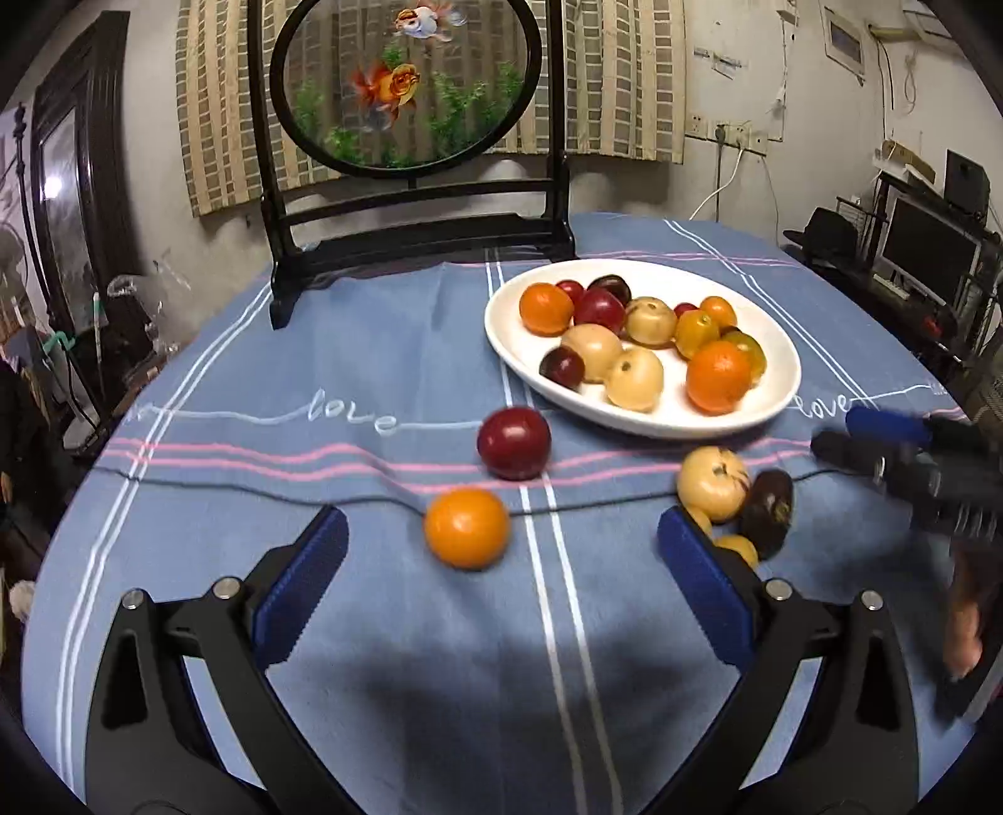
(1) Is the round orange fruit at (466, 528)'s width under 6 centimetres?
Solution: Yep.
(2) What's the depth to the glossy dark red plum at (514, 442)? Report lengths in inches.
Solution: Somewhere near 7.6 inches.
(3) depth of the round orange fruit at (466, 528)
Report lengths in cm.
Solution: It's roughly 15.5 centimetres from the lens.
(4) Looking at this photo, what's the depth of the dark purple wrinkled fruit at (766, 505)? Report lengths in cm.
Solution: 14.4 centimetres, roughly.
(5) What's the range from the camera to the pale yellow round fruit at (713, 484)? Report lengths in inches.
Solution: Looks like 6.6 inches.
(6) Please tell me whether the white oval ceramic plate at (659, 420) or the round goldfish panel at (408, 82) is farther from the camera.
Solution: The round goldfish panel is the more distant one.
